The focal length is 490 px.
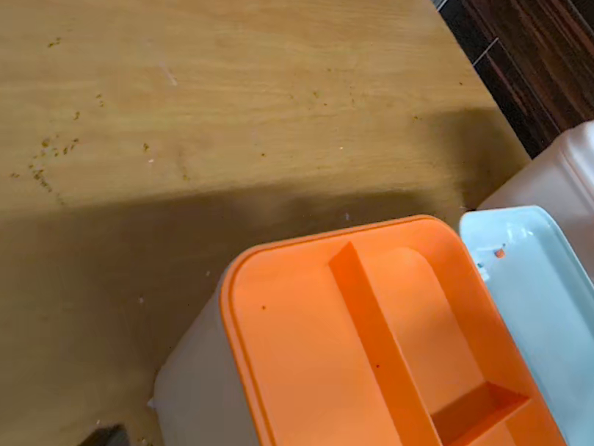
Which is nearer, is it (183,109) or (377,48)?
(183,109)

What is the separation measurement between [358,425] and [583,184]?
0.989 feet

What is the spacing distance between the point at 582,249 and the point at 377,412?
28.5cm

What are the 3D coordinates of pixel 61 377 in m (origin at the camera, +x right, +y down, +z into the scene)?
(-0.122, 0.075, 0.291)

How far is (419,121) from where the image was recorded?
0.56 m

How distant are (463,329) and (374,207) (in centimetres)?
19.4

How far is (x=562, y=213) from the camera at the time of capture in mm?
422

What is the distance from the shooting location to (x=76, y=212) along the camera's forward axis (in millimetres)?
335

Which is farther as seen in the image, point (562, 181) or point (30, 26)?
point (562, 181)

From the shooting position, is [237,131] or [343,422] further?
[237,131]

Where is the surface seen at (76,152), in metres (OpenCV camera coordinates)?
(-0.145, -0.046, 0.354)

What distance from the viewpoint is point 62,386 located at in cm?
28.9

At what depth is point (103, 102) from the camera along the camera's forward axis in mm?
382

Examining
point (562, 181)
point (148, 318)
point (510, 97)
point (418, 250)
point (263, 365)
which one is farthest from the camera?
point (510, 97)

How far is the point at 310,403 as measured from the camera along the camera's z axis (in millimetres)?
229

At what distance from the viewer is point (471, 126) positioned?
0.61 m

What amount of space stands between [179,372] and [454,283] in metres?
0.15

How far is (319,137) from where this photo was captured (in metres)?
0.47

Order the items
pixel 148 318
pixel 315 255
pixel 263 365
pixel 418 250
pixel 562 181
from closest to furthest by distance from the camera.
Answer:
pixel 263 365 < pixel 315 255 < pixel 418 250 < pixel 148 318 < pixel 562 181

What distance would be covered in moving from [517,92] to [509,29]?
0.09 m

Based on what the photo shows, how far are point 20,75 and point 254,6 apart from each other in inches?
9.55

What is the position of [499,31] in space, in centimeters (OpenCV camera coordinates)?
(31.2, -27.2, 69.7)

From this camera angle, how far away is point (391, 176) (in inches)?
19.44
